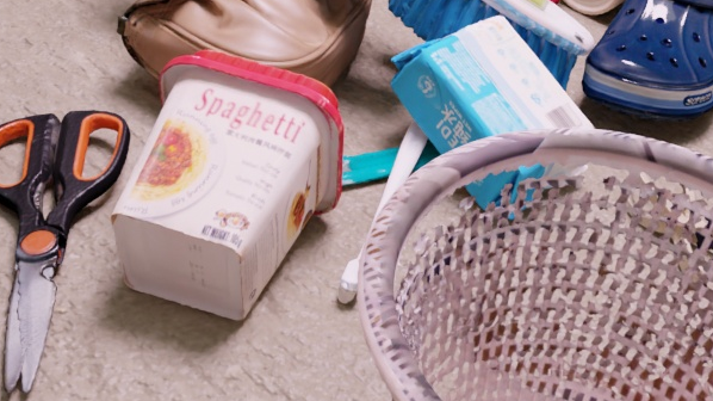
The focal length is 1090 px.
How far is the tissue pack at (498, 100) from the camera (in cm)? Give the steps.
Opposite edges: (410, 126), (592, 126)
True span ≈ 12.8 cm
Span in pixels = 592 - 410 = 182 px
Distance from the camera = focal length × true span / span in pixels = 1090 × 12.8 / 182 = 76.7 cm
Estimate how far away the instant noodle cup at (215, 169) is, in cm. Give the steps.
Opposite edges: (276, 67), (189, 307)
True span ≈ 15.1 cm
Span in pixels = √((276 - 189)² + (307 - 67)²) = 255 px
Distance from the camera = focal length × true span / span in pixels = 1090 × 15.1 / 255 = 64.5 cm
